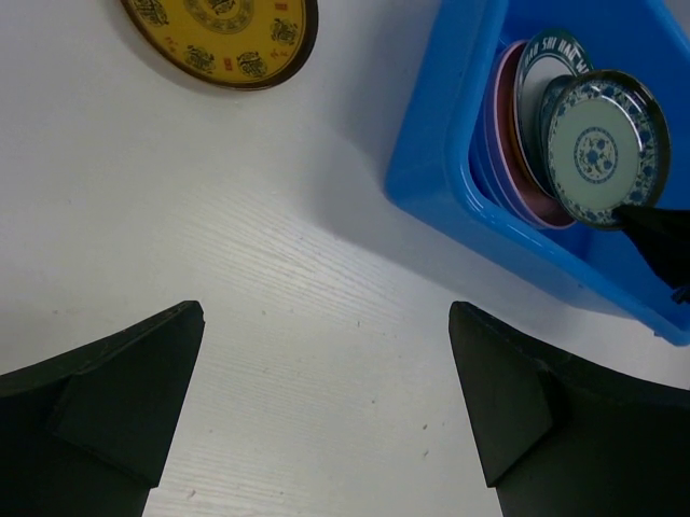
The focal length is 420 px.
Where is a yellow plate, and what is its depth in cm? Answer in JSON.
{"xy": [221, 39], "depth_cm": 31.3}
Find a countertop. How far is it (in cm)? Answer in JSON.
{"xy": [270, 248], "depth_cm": 33.4}
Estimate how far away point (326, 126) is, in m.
0.361
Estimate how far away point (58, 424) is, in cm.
7.5
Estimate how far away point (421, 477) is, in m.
0.407
